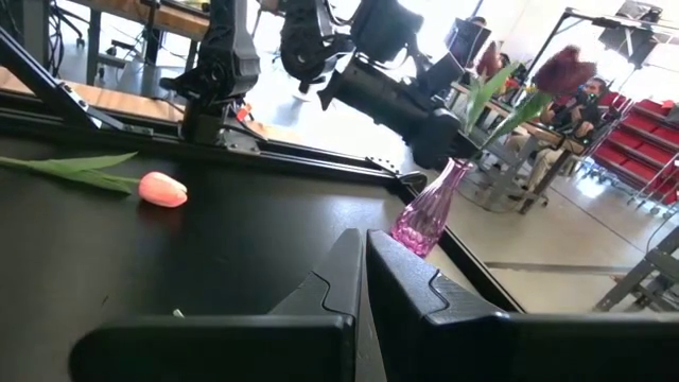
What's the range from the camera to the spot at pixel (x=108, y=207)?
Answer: Approx. 347 mm.
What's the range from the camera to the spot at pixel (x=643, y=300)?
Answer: Approx. 2536 mm.
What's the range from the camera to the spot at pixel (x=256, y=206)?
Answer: Approx. 448 mm.
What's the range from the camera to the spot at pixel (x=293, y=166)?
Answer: Approx. 560 mm.
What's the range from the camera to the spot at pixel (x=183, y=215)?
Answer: Approx. 379 mm.
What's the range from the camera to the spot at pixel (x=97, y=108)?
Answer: Approx. 465 mm.
